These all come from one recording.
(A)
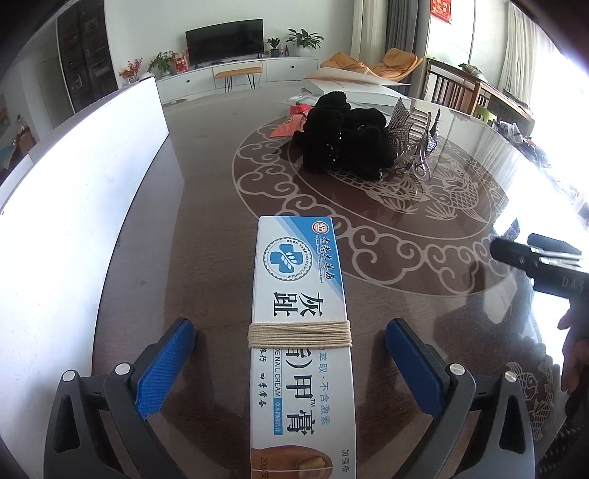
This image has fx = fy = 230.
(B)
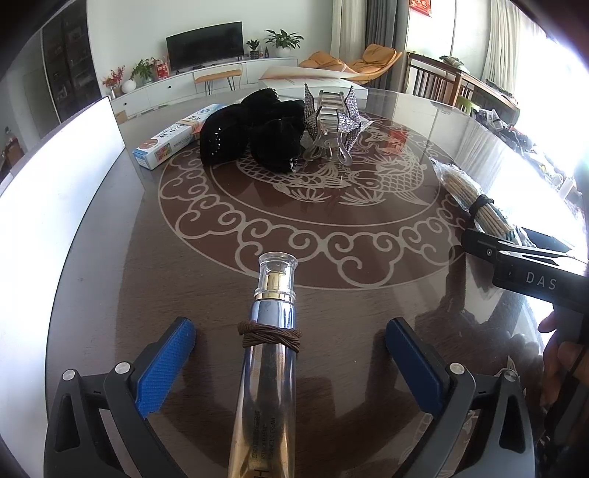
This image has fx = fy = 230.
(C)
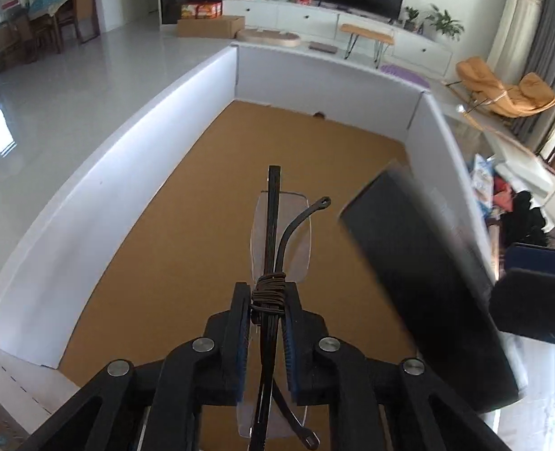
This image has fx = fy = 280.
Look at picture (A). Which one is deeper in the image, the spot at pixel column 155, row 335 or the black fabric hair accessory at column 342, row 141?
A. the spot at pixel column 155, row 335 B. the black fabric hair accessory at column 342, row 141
B
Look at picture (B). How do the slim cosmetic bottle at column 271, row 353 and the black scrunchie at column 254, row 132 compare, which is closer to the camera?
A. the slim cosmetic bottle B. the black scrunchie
A
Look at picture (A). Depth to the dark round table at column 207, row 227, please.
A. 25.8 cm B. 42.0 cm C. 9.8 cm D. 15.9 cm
D
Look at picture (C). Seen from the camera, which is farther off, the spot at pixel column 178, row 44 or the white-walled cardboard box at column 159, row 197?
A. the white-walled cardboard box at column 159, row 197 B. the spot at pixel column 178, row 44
B
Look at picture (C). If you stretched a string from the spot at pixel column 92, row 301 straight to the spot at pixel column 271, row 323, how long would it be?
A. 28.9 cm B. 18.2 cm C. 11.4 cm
B
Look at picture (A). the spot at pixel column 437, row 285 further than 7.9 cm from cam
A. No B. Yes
B
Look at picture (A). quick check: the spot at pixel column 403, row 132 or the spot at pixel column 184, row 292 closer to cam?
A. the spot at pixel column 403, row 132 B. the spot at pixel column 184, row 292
B
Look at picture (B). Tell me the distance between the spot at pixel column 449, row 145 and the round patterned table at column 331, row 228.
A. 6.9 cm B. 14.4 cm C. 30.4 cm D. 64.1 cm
C
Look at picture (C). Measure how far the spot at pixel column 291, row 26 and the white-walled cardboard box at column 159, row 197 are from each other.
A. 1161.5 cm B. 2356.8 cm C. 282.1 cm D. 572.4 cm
C
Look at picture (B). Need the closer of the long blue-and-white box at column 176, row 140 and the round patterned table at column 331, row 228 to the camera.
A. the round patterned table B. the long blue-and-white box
A
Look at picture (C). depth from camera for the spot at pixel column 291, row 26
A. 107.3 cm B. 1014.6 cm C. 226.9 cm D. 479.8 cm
C
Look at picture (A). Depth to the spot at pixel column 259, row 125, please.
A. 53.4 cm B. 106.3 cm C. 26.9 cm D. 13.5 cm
C
